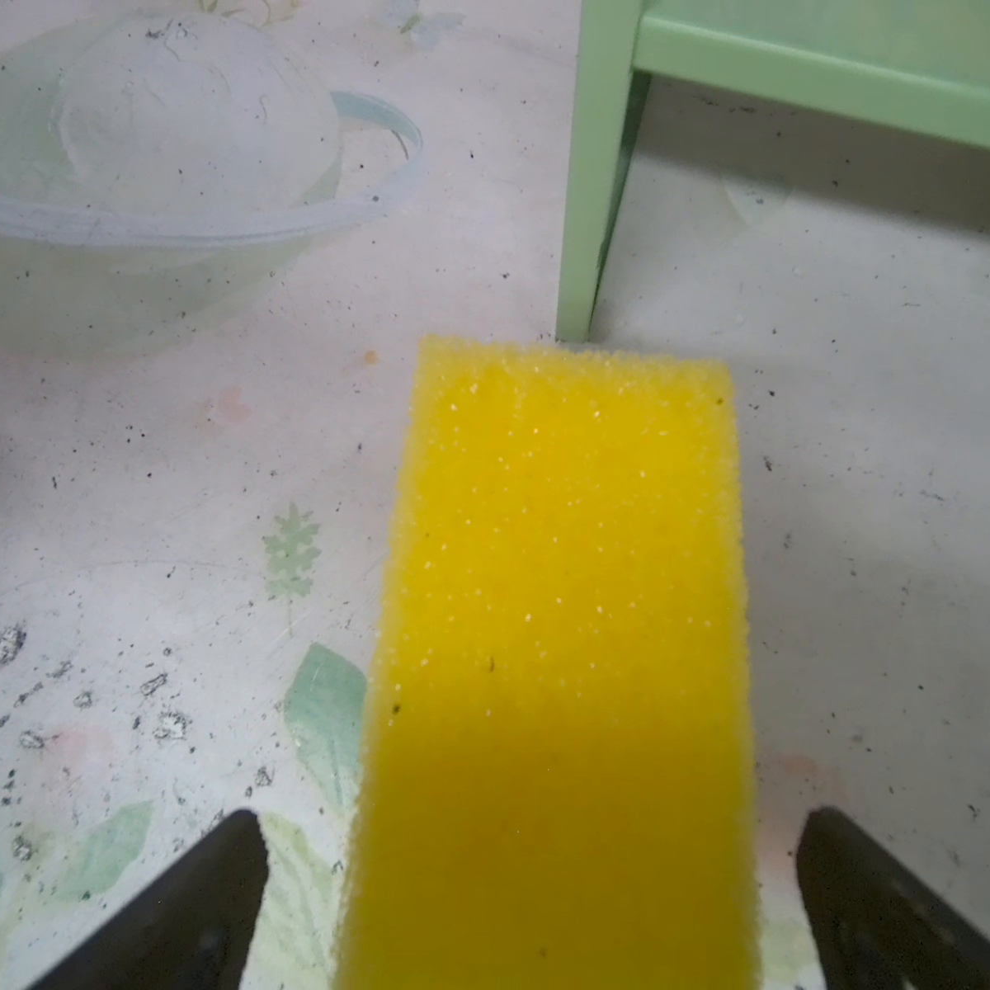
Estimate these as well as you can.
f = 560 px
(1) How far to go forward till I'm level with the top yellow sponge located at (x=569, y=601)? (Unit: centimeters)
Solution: 2.3 cm.
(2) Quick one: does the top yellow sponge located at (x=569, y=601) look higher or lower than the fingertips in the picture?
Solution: Higher.
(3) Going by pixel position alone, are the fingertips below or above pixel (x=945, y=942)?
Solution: Above.
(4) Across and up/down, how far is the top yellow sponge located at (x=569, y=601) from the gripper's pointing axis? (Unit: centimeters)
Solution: Right by 0.8 cm / up by 3.0 cm.
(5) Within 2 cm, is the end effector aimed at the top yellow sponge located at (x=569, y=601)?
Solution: Nope.
